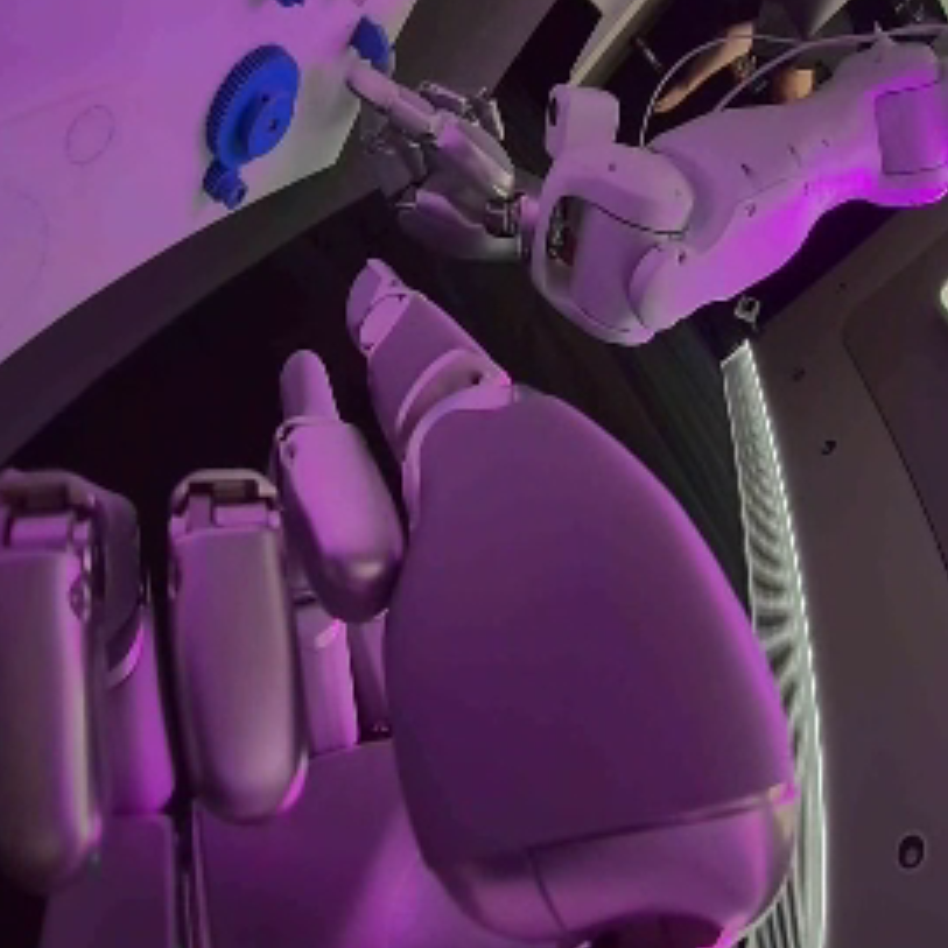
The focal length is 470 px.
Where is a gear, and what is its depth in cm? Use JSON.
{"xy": [250, 99], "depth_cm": 20.5}
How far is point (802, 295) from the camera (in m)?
2.401
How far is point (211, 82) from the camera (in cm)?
18.6
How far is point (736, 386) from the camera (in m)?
2.482
